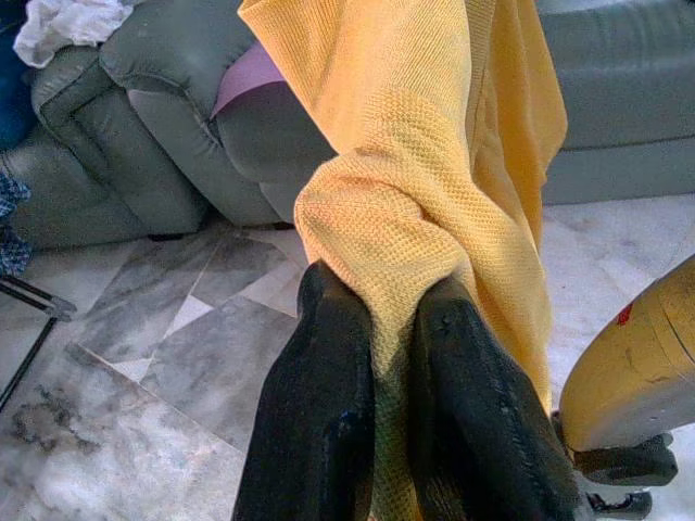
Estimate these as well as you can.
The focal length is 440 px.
Relative to the camera, point (59, 166) sits at a depth of 40.9 inches.
The estimated depth of point (222, 310) from the camera is 43.1 inches.
Comparing point (353, 243) and point (123, 169), the more distant object is point (123, 169).
Point (566, 263) sits 36.9 inches from the camera.
Point (383, 105) sits 4.0 inches from the camera.
In this image, the depth of point (381, 318) is roughly 2.9 inches.
